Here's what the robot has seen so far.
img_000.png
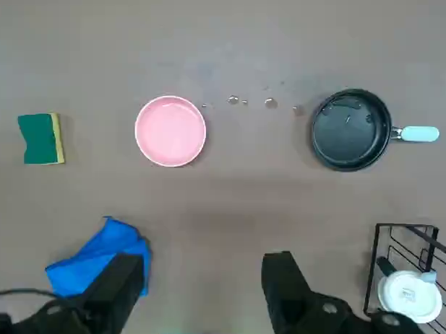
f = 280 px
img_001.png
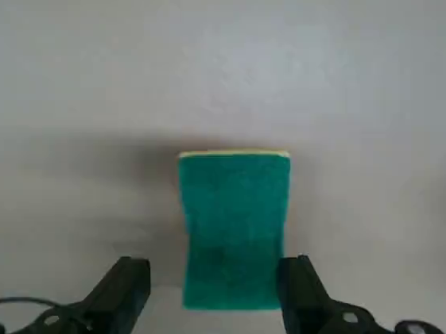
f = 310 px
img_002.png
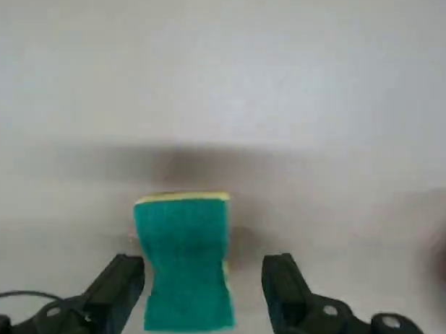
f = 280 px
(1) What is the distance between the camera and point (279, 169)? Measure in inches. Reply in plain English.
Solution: Point (279, 169) lies at roughly 8.5 inches from the camera.
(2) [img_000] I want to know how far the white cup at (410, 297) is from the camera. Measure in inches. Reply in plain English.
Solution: The white cup at (410, 297) has a depth from the camera of 20.0 inches.
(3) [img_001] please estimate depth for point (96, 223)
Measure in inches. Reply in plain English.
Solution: The distance from the camera to point (96, 223) is 8.6 inches.
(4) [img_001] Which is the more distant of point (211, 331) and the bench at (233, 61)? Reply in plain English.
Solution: Looking at point (211, 331) and the bench at (233, 61), the one further back is point (211, 331).
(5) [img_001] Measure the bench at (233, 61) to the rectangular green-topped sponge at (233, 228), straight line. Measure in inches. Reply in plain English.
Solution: Taking depth into account, the bench at (233, 61) and the rectangular green-topped sponge at (233, 228) are 4.2 inches apart.
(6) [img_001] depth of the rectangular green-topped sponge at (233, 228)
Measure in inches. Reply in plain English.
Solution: By my estimate, the rectangular green-topped sponge at (233, 228) is 7.5 inches from the camera.
